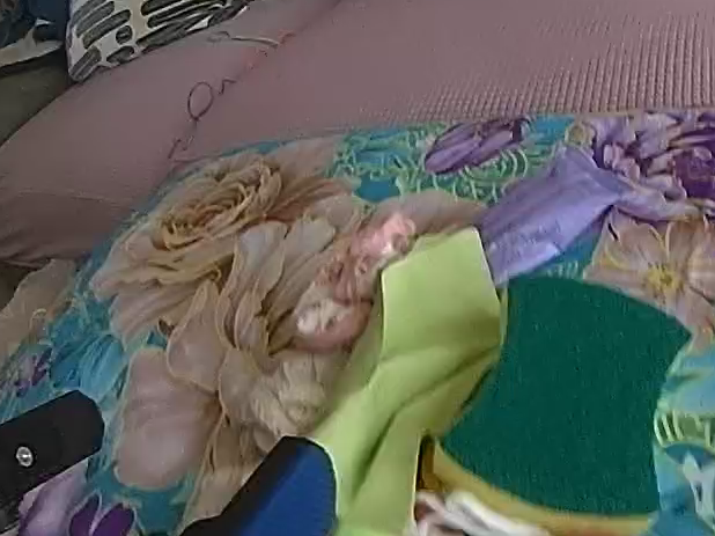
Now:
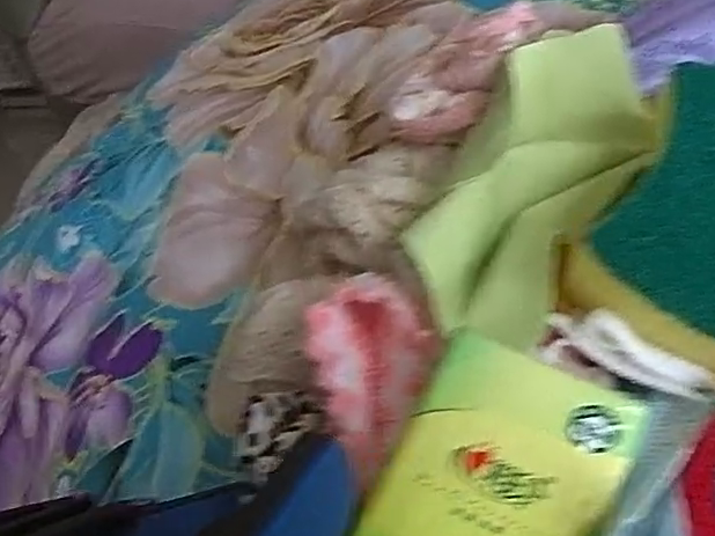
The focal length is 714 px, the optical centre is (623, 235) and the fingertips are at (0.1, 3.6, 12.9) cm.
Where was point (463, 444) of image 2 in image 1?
out of view
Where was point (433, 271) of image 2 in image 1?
[333, 461]
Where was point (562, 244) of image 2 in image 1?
[428, 440]
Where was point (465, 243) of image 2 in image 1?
[354, 442]
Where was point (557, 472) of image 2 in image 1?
out of view
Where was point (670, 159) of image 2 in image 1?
[504, 366]
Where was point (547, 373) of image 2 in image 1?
out of view
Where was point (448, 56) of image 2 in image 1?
[338, 267]
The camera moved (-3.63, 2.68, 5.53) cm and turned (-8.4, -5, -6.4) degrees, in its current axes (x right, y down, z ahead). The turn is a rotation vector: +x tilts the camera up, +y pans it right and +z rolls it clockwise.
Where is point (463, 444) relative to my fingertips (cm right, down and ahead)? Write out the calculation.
In image 1: out of view, so can't triangulate
Depth ≈ 14.0 cm
Right of the camera ≈ -3.3 cm
Down from the camera ≈ 4.3 cm
Offset = (right, down, depth) - fingertips = (-3.3, 4.3, 14.0) - (0.1, 3.6, 12.9) = (-3.4, 0.7, 1.1) cm
Is that point where the fingertips would close? maybe
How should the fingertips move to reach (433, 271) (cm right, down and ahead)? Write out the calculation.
In image 1: (333, 461)
Lens distortion: too large to triangulate
Depth ≈ 17.7 cm
Right of the camera ≈ -4.9 cm
Down from the camera ≈ 0.9 cm
Offset = (right, down, depth) - fingertips = (-4.9, 0.9, 17.7) - (0.1, 3.6, 12.9) = (-5.0, -2.7, 4.8) cm
Is that point where the fingertips would close? no
